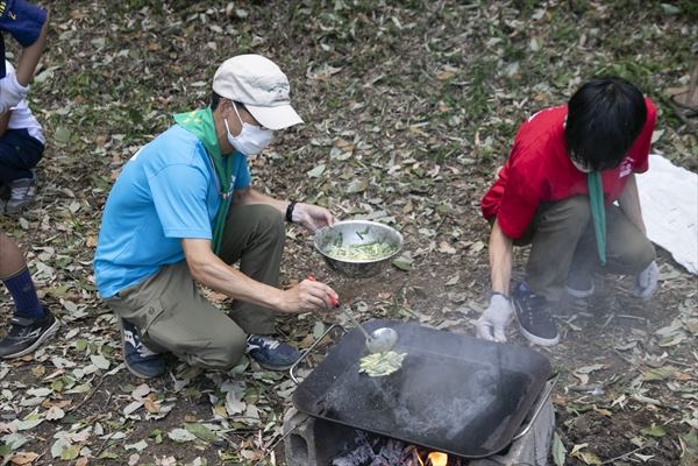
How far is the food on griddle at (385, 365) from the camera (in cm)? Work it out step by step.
Edge pixels: (358, 365), (405, 358)
True size ~ 20.0 cm
Size in pixels = sqrt((405 - 358)**2 + (365 - 358)**2) = 48 px
Focal length ~ 780 px
Distance = focal length * true size / size in pixels = 780 * 20.0 / 48 = 325.0 cm
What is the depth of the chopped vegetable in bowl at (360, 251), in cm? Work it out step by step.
Edge pixels: (325, 254), (395, 248)
True size ~ 34.9 cm
Size in pixels = sqrt((395 - 325)**2 + (254 - 248)**2) = 70 px
Distance = focal length * true size / size in pixels = 780 * 34.9 / 70 = 388.9 cm
